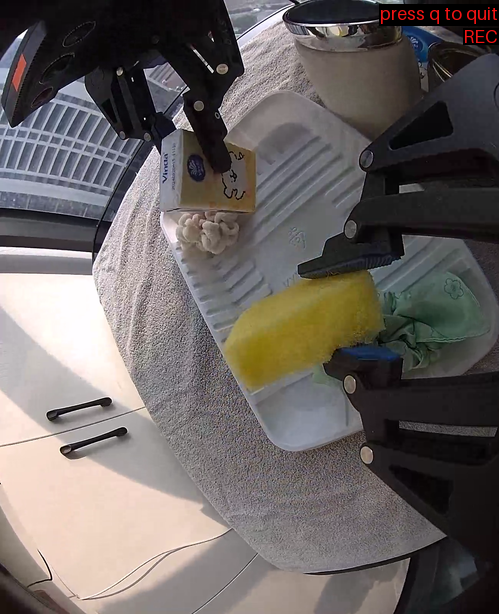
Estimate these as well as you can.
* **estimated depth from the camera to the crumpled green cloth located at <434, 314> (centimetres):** 10.5
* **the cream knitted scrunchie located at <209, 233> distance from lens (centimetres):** 19.2
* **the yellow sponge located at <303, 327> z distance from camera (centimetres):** 8.5
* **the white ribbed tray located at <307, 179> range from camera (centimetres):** 17.8
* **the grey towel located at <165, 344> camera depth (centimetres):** 28.6
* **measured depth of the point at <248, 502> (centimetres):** 22.6
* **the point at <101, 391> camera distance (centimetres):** 36.2
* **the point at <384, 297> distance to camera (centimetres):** 12.6
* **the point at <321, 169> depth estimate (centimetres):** 17.0
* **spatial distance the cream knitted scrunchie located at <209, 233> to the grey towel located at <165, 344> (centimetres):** 16.1
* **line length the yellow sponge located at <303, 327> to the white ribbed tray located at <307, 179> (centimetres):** 15.4
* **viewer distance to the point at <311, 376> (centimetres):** 18.3
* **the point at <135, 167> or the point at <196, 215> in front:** point at <196, 215>
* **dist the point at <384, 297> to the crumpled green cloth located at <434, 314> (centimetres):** 3.4
